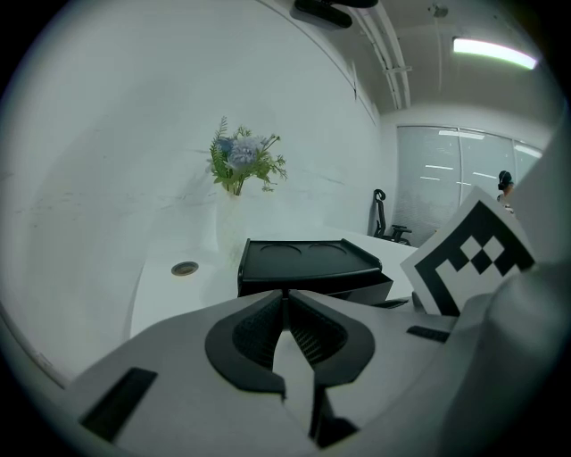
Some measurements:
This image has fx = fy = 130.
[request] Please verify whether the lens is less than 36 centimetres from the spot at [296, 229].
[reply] no
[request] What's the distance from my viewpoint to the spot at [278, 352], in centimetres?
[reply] 12.9 centimetres from the camera.
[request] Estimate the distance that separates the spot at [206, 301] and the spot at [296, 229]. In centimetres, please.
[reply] About 51.6 centimetres apart.
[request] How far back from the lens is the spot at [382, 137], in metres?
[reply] The depth is 1.723 metres.
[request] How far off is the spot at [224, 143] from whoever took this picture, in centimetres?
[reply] Around 19.4 centimetres.
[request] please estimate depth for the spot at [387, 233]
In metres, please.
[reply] I'd say 1.930 metres.
